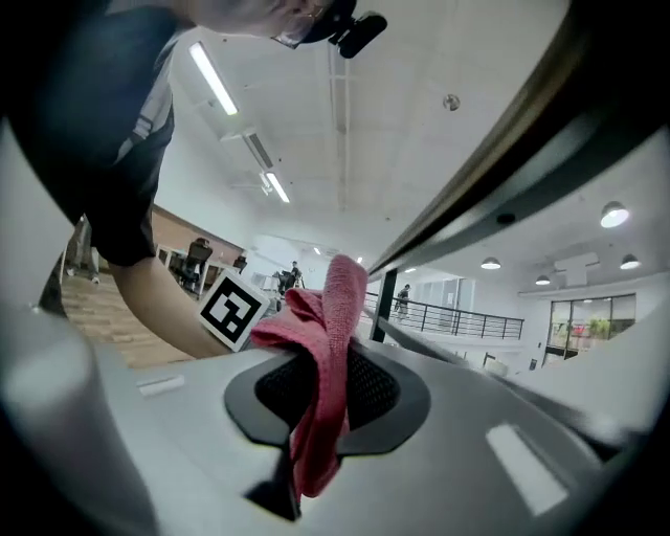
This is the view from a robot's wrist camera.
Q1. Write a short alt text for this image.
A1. Fisheye view of a pinkish-red cloth at a gripper inside a bright building.

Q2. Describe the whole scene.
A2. A pinkish-red cloth stands bunched up at a dark gripper in the middle of a fisheye view, above a smooth grey surface. A person in dark clothing leans in from the upper left, near a white tag with a black square pattern. Behind them is a bright indoor space with a white ceiling, strip and round lights, a wood-look floor, a dark railing and a window on the right.

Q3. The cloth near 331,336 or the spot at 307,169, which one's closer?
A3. The closer one is the cloth near 331,336.

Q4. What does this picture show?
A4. A wide-angle gripper-camera view shows a pinkish-red cloth in front of a dark gripper, with a person leaning in at the left and a bright, white-walled indoor space behind.

